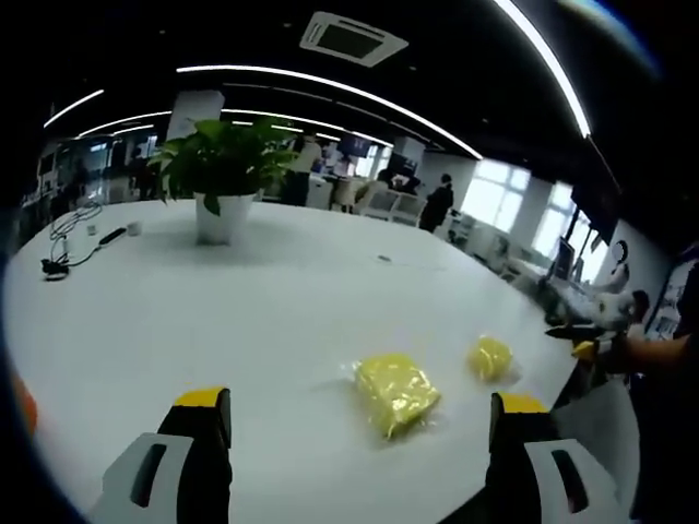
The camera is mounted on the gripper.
| depth at the potted green plant | 15 inches |
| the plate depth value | Not in view |
| farther from viewpoint pixel x=413, y=307 vs the squarish block | Pixel x=413, y=307 |
